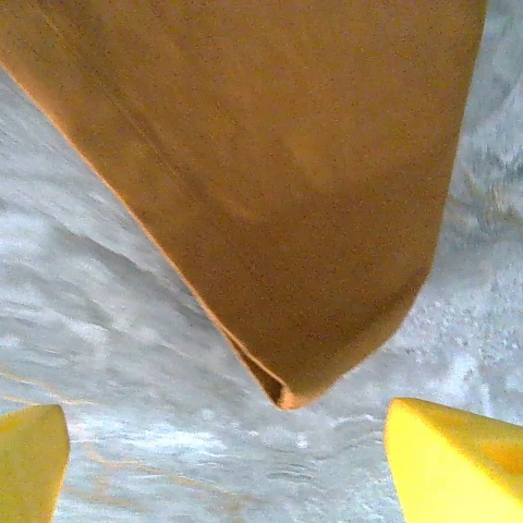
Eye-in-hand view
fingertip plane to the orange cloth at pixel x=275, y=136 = 8.0cm
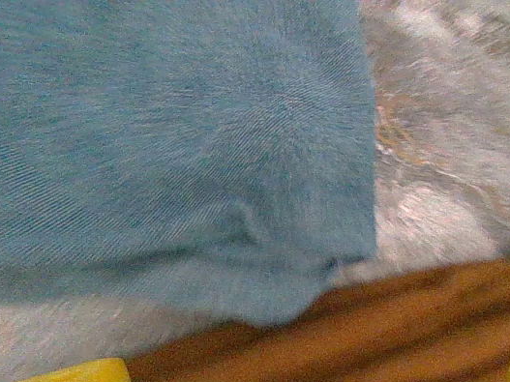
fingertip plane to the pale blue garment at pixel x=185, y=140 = 6.5cm
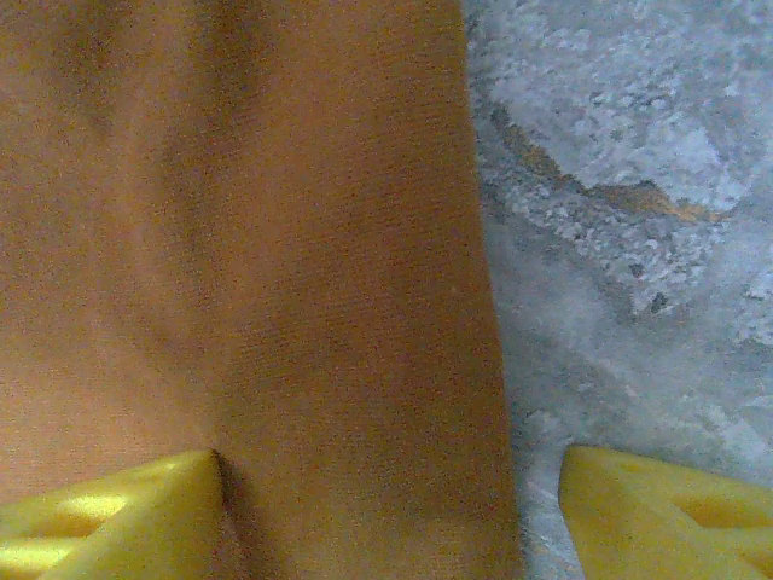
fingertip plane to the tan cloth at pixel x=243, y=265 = 2.0cm
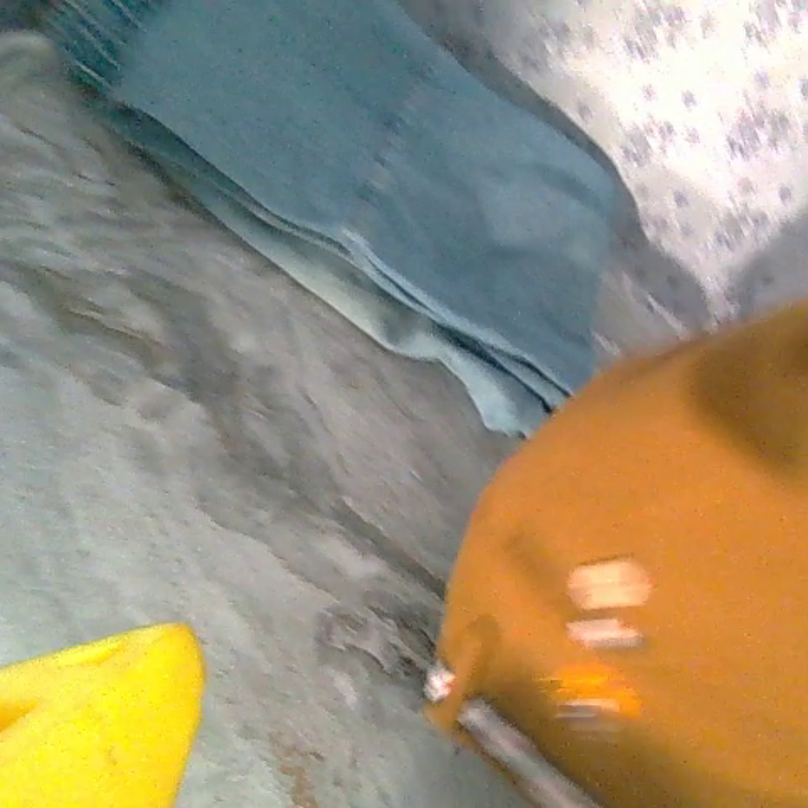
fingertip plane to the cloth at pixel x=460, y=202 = 41.7cm
